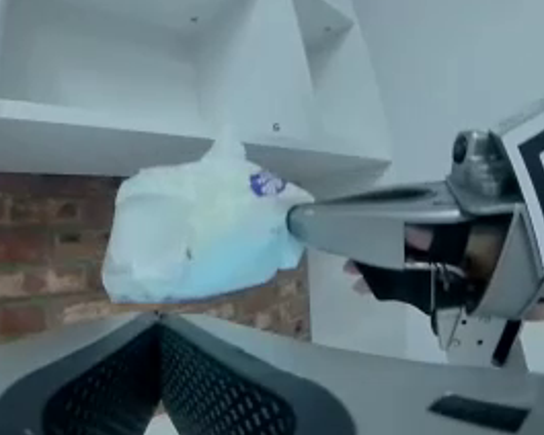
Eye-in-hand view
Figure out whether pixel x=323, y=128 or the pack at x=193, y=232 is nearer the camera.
The pack at x=193, y=232
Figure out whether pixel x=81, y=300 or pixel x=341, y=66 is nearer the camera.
Pixel x=81, y=300
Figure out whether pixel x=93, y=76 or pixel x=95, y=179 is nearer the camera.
Pixel x=93, y=76
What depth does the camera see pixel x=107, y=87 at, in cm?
43.4 centimetres
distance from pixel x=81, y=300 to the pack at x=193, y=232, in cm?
42.0 centimetres
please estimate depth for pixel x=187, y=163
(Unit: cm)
40.2 centimetres
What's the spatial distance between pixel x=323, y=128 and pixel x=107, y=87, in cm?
48.9 centimetres
